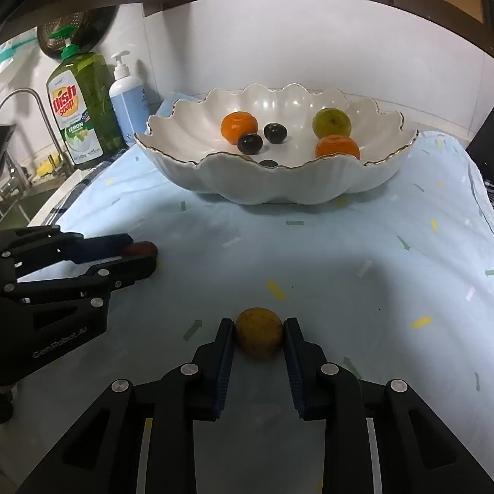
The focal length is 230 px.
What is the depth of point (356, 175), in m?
0.132
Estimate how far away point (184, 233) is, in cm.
18.2
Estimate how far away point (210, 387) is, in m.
0.071
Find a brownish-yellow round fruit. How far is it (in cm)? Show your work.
Position in the image: (258, 326)
Edge pixels: (258, 307), (258, 358)
Size in the image = 358 − 307 = 51 px
Actual size ≈ 2.6 cm
Distance = focal length × actual size ÷ size in the image = 230 × 2.6 ÷ 51 = 11.7 cm
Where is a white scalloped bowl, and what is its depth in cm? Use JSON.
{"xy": [186, 146], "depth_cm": 24.5}
